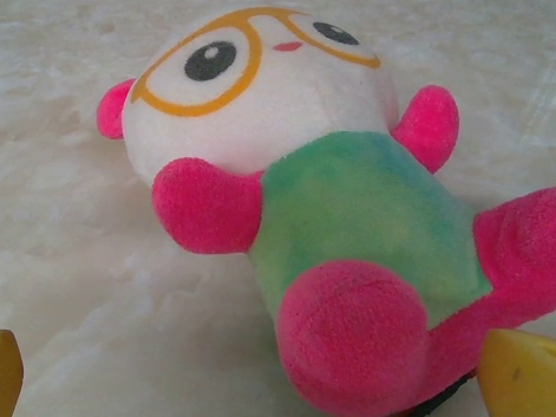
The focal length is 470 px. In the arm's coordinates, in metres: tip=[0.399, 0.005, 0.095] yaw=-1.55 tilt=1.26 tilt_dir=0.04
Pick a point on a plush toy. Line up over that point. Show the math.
Plush toy: at (275, 150)
Going straight down, the gripper lands: below the image
Error right in the image ≈ 0.008 m
Error up in the image ≈ 0.084 m
Image right, in the arm's axes = (cos(yaw), sin(yaw)) = (cos(-1.55), sin(-1.55)) = (0.021, -1.000)
Image up, in the arm's axes = (-sin(yaw), cos(yaw)) = (1.000, 0.021)
Move = error right · image right + error up · image up = 0.008 · (0.021, -1.000) + 0.084 · (1.000, 0.021) = (0.084, -0.006) m
Target = tip + move = (0.399, 0.005) + (0.084, -0.006) = (0.483, -0.001) m
Distance to move = √(0.084² + (-0.006)²) = 0.084 m
Lined up to begin with (within 0.02 m)? 0.084 ≥ 0.02, so no
